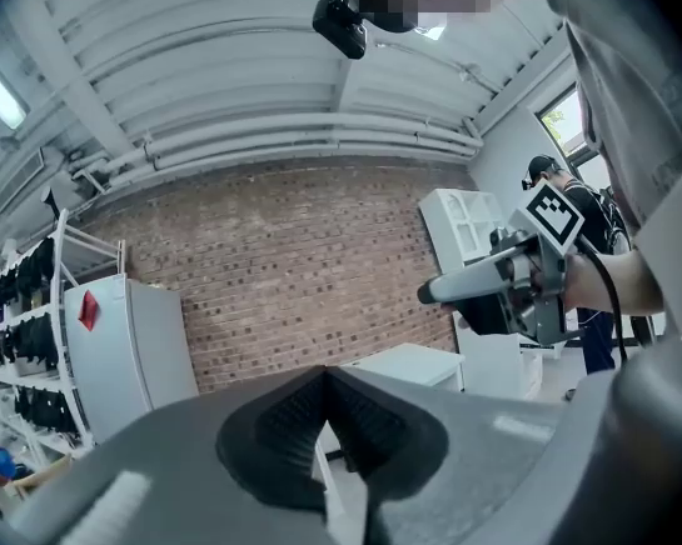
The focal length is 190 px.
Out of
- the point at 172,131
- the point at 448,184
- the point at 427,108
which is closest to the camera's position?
the point at 172,131

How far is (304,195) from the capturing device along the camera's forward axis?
1477mm

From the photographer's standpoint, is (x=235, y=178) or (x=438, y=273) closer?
(x=235, y=178)

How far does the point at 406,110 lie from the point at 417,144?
411mm

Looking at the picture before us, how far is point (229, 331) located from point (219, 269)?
45.4 centimetres

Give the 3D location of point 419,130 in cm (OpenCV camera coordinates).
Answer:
(76.4, -131.7, 146.6)

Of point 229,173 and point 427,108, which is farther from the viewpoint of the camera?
point 427,108

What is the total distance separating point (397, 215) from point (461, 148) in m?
1.30

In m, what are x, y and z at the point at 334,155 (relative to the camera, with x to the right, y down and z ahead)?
(-0.042, -1.134, 1.649)

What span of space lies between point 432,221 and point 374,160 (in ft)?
2.80

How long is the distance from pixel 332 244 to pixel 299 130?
0.98 meters

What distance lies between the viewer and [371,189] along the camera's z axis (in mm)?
1670

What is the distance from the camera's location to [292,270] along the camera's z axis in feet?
4.38

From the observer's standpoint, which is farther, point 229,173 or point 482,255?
point 482,255

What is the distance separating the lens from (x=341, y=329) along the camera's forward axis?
1351 millimetres

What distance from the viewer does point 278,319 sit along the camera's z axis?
4.078ft

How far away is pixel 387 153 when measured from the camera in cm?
178.8

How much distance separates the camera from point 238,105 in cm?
110.0

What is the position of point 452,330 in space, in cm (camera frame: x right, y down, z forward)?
(105.1, 54.2, 162.2)

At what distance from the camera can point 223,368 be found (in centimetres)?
106.9

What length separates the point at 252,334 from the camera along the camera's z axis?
1.17m

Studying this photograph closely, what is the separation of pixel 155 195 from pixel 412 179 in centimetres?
249.6

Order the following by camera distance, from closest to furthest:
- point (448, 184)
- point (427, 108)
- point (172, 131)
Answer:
point (172, 131), point (427, 108), point (448, 184)
